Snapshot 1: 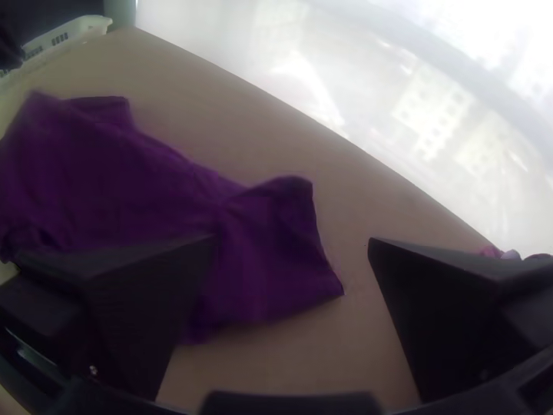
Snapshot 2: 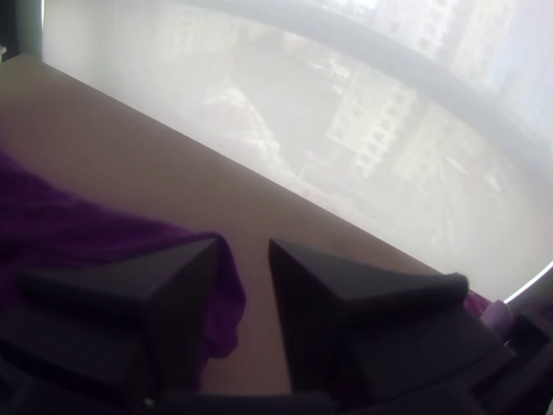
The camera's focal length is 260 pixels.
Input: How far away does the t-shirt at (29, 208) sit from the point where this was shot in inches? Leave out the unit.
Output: 6.9
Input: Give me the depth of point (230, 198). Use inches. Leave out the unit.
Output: 10.8
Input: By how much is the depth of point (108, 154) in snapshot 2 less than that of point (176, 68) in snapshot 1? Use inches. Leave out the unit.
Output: 8.4
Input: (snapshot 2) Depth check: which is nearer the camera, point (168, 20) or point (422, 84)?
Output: point (422, 84)
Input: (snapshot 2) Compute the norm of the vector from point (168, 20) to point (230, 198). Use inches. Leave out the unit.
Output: 17.6
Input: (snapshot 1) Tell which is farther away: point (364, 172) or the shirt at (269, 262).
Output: point (364, 172)
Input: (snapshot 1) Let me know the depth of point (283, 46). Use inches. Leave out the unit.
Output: 23.3
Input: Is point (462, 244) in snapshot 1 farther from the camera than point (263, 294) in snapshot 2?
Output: Yes.
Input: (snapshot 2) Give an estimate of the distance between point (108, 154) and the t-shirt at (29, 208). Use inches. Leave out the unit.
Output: 4.6
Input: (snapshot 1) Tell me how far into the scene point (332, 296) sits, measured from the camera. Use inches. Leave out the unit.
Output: 11.0
